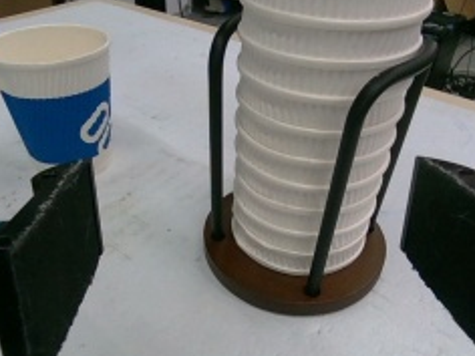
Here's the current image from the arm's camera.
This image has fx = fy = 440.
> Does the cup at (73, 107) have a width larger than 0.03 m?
yes
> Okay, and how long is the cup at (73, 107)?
0.098 m
